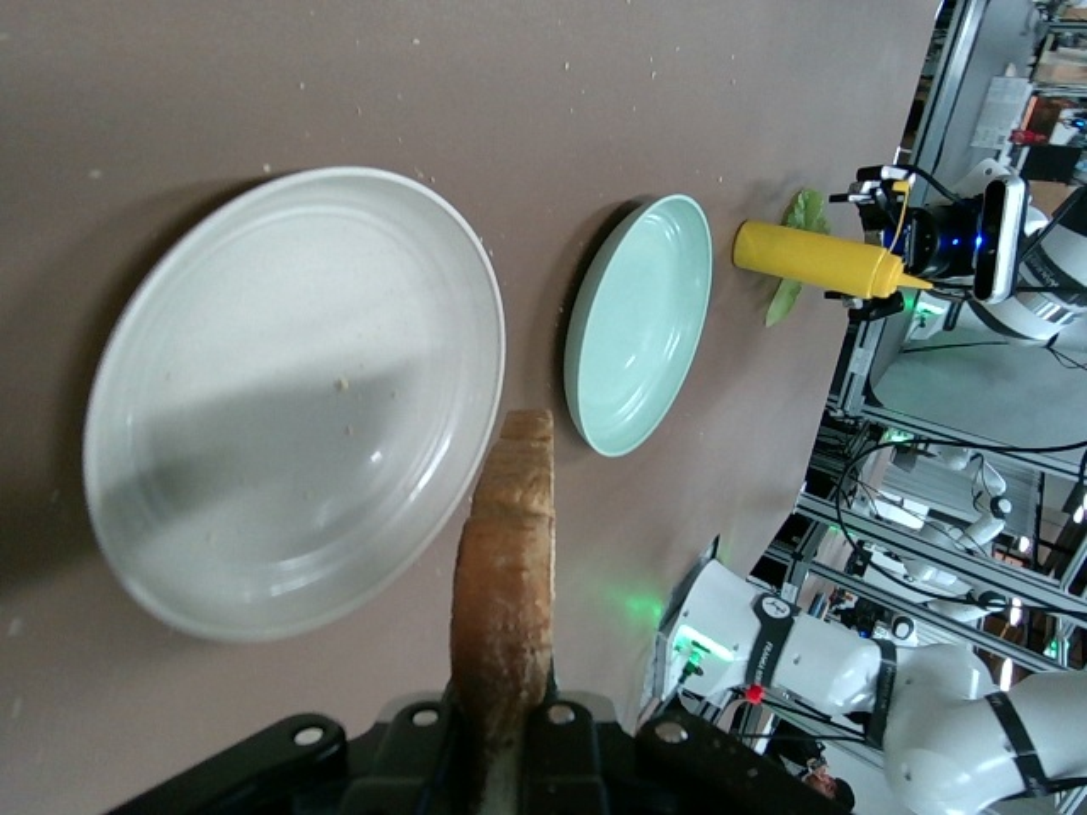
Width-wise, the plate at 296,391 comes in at nineteen centimetres.
